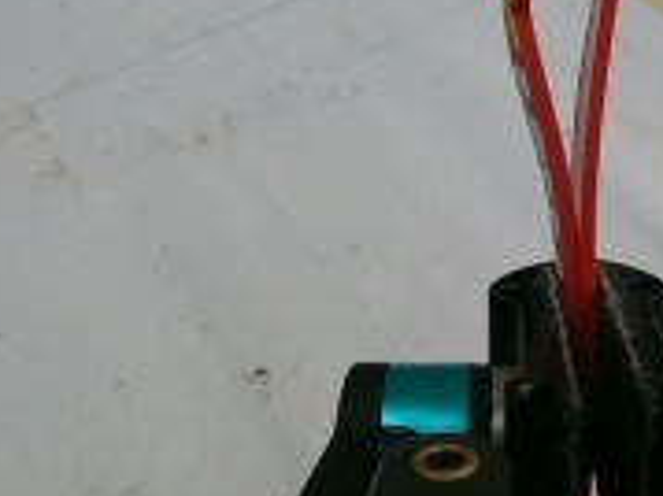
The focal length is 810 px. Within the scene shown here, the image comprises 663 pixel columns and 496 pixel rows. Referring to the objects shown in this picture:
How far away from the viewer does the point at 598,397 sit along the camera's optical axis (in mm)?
92

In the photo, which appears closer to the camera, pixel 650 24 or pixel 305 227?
pixel 305 227

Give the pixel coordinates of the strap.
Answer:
(587, 253)

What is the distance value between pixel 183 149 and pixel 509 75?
13.6 cm

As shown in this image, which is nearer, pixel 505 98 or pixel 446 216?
pixel 446 216

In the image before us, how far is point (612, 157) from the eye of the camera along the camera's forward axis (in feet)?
0.999

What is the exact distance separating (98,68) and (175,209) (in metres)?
0.094

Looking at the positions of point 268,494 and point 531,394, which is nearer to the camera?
point 531,394

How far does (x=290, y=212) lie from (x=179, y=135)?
0.208 ft

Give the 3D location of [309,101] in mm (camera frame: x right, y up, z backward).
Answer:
(-7, 60, -343)

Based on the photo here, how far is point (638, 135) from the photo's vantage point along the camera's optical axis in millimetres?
311

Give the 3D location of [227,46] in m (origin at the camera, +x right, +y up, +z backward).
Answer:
(-0.042, 0.087, -0.372)

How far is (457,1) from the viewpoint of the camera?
37.8cm

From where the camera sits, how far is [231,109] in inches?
13.53

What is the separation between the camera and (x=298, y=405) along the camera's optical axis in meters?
0.251

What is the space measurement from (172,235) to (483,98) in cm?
13.5

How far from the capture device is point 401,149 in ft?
1.047

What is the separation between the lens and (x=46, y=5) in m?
0.403
